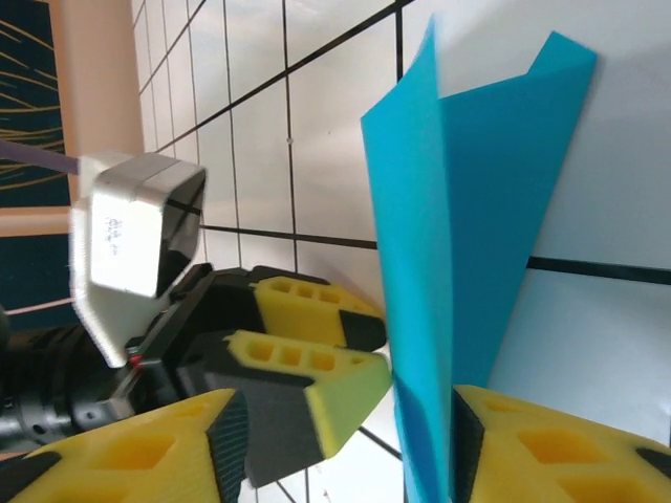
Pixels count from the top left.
So which is further, the spot at (x=511, y=191) or the spot at (x=355, y=265)?
The spot at (x=355, y=265).
Where along the depth axis is the spot at (x=387, y=427), counting from the camera?
Approximately 20.1 cm.
The spot at (x=30, y=441): less than 11 cm from camera? True or false?
False.
